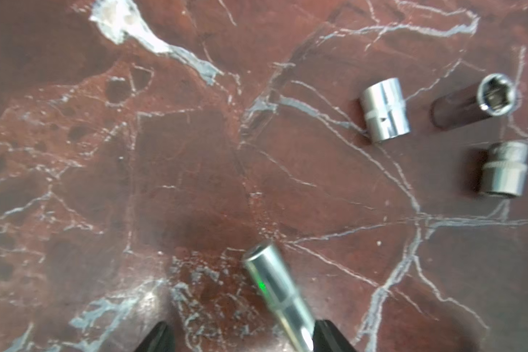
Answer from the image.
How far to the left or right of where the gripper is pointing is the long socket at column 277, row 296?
Around 1.5cm right.
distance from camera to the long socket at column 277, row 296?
Looks like 10.1cm.
